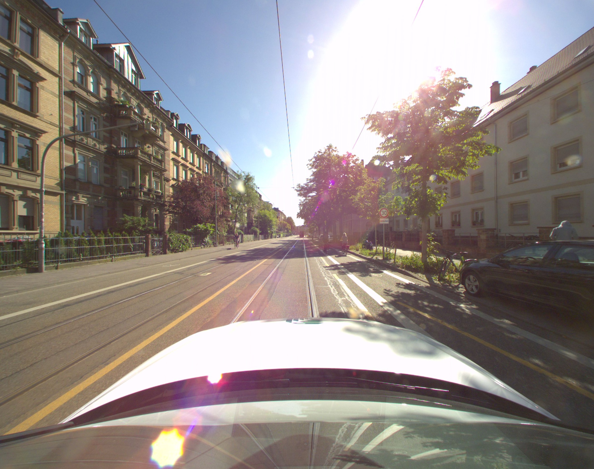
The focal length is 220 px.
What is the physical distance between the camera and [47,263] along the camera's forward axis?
9.62 metres

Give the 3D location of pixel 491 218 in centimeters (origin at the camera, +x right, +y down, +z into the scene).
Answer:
(1531, -115, 1789)

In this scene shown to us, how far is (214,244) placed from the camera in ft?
89.2

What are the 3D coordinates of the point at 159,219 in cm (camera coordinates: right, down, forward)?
(-1488, -140, 2337)

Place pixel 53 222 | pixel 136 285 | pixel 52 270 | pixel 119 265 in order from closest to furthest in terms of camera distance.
pixel 136 285
pixel 52 270
pixel 119 265
pixel 53 222

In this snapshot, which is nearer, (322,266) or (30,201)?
(322,266)

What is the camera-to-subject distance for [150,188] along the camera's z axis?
70.5ft

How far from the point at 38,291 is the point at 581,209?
23.6 metres

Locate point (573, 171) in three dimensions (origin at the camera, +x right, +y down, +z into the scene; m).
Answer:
(15.23, -3.39, 12.43)

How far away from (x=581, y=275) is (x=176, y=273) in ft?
35.4

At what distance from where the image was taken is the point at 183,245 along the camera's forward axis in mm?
19899

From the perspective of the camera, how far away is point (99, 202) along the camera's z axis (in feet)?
60.3

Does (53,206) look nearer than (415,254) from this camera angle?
No

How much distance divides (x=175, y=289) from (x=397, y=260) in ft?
33.6

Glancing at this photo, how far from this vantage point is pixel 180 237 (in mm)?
19159

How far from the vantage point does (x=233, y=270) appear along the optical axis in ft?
31.8

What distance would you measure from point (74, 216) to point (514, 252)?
2492 cm

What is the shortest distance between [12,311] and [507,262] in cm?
1042

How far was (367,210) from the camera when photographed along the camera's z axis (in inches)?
616

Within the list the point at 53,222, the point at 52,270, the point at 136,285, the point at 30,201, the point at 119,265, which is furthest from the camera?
the point at 53,222

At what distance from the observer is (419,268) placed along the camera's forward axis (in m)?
8.77

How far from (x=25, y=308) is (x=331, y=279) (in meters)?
7.53
